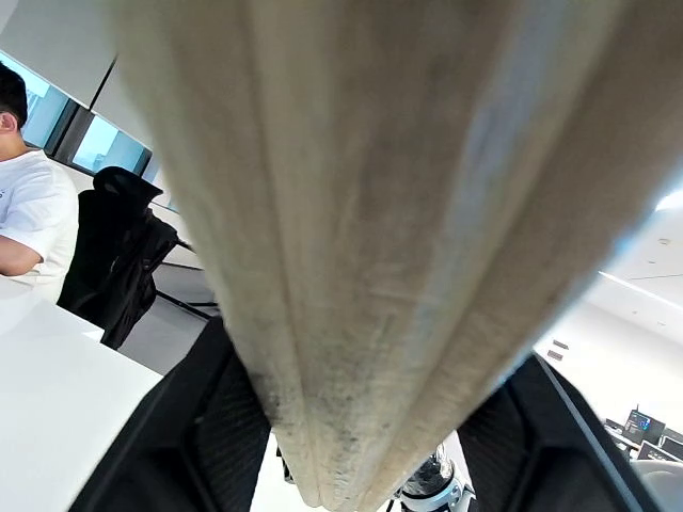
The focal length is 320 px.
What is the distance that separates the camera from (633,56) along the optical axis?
0.034 meters

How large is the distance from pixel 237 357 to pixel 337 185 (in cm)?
4.3

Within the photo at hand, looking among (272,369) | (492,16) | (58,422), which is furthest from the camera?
(58,422)

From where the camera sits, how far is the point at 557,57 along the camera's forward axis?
1.34 inches

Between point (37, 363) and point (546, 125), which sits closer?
point (546, 125)

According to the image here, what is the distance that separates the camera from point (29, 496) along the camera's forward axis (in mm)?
316

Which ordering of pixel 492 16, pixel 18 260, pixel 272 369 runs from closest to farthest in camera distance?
pixel 492 16 < pixel 272 369 < pixel 18 260

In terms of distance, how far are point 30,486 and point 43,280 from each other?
2.750 feet

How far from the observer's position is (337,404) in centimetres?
6.4

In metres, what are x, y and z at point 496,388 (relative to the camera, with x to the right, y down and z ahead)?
(0.027, 0.021, 0.062)

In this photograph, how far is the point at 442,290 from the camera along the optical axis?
4.4 centimetres

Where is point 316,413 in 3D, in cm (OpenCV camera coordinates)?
(-0.8, 2.8, 6.7)

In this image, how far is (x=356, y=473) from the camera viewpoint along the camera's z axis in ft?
0.284

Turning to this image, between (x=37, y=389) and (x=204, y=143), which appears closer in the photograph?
(x=204, y=143)

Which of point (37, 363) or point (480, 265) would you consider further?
point (37, 363)

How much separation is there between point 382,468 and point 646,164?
82mm

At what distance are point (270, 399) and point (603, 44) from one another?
7.6cm

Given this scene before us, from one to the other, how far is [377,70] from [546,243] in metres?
0.028

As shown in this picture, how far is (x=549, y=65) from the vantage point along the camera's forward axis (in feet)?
0.112

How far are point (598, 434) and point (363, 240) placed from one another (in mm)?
51

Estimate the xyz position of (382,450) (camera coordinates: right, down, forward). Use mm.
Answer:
(7, 40, 75)

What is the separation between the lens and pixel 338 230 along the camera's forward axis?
40 millimetres

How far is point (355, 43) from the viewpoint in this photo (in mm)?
33
